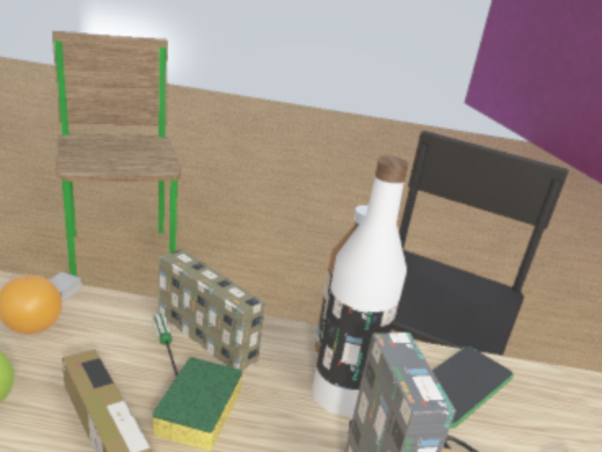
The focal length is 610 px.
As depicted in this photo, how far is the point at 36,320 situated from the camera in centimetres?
72.5

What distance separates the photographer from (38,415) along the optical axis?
636 millimetres

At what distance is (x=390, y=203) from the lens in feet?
1.965

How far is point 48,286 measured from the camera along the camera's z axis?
0.744m

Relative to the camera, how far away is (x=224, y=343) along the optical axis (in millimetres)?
736

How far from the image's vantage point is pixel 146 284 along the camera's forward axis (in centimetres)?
241.5

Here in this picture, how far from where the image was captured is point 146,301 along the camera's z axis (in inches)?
33.46

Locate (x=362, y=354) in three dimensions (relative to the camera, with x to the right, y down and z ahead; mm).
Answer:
(68, 142, 654)

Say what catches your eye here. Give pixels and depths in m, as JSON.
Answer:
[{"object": "bottle", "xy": [362, 292], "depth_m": 0.619}, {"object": "phone", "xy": [470, 381], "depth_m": 0.768}]

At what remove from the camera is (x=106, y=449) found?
553 millimetres
